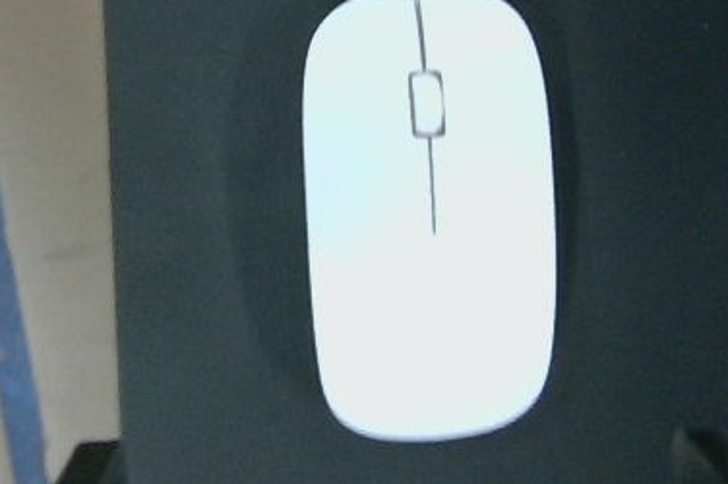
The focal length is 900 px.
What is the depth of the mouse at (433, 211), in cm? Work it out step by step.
Real size: about 6.1 cm
Edge pixels: (307, 218), (554, 205)
Apparent size = sqrt((554 - 307)^2 + (218 - 205)^2) = 247 px
Depth = focal length * real size / apparent size = 900 * 6.1 / 247 = 22.2 cm
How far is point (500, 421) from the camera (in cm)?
22.6
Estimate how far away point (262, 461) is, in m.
0.241
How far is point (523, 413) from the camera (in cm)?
22.7
